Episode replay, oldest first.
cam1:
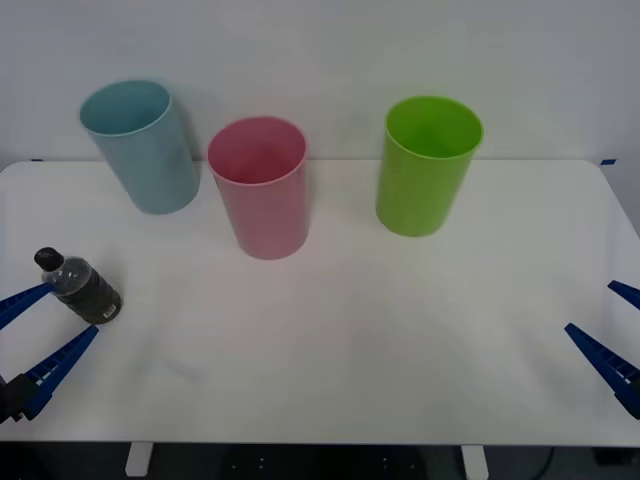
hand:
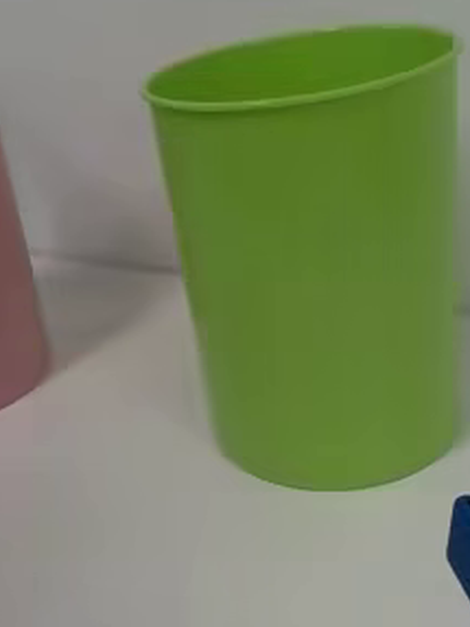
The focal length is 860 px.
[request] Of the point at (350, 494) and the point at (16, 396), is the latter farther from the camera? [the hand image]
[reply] yes
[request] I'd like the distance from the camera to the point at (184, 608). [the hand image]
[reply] about 418 mm
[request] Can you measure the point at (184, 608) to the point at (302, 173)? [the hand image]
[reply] about 214 mm
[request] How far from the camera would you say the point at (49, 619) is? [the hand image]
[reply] about 421 mm
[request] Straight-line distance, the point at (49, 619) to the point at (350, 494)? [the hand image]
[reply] about 171 mm
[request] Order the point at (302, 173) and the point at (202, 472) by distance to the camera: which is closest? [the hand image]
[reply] the point at (302, 173)
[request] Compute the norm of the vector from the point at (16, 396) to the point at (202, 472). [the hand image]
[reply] about 176 mm
